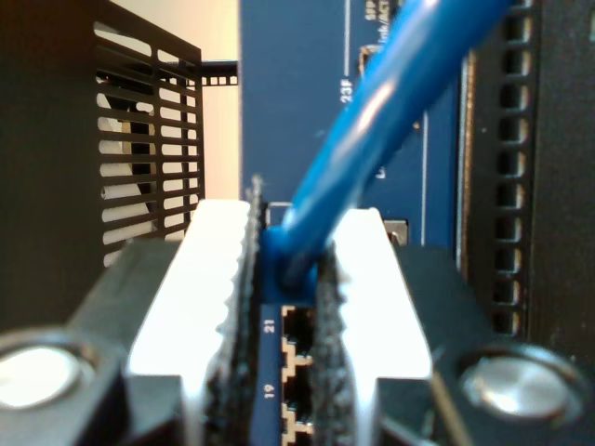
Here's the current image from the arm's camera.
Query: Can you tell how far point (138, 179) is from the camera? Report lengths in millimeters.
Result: 452 millimeters
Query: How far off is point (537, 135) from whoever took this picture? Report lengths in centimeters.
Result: 10.6 centimeters
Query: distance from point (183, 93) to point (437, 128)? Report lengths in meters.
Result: 0.473 meters
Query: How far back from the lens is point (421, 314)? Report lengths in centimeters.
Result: 7.6 centimeters
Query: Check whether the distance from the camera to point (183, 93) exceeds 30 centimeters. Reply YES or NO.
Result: YES
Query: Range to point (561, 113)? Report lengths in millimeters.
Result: 105 millimeters
